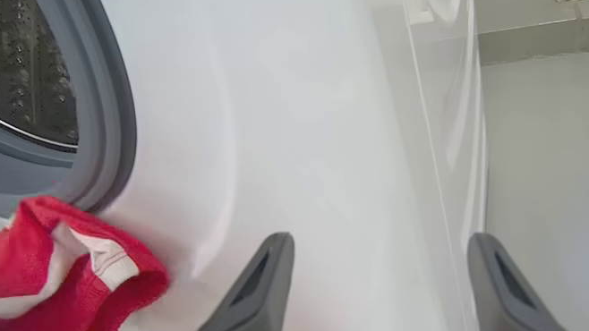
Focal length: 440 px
Seen from the camera, the surface at column 497, row 295 lies at a depth of 7.5 cm.
The surface at column 497, row 295 and the surface at column 389, row 109 sit about 12.0 cm from each other.
From the camera's viewpoint, the farther of the surface at column 118, row 241 and the surface at column 466, row 152 is the surface at column 466, row 152.
Between the surface at column 516, row 149 and the surface at column 157, row 88, the one closer to the camera is the surface at column 157, row 88.
distance from the surface at column 516, row 149 to the surface at column 118, row 241 is roughly 64.0 cm
